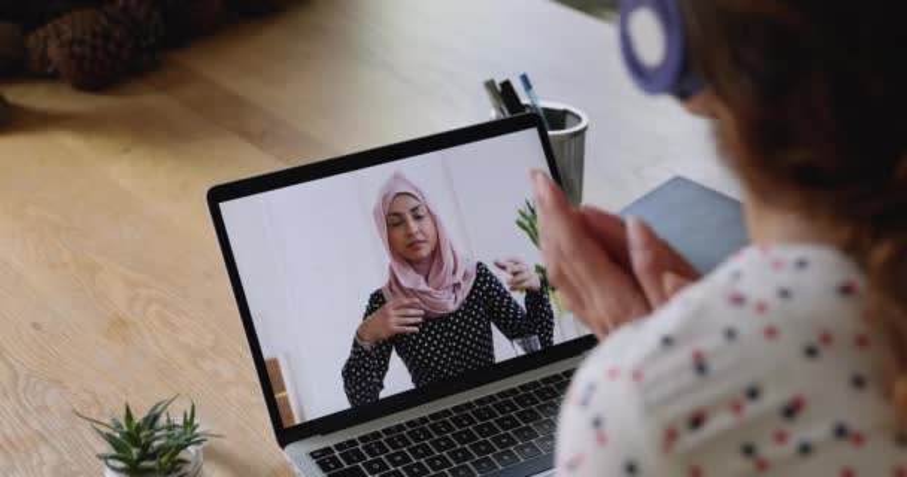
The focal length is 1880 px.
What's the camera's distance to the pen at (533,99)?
5.4 feet
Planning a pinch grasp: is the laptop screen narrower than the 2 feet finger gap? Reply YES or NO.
YES
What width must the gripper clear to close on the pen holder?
0.3 feet
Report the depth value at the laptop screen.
5.0 feet
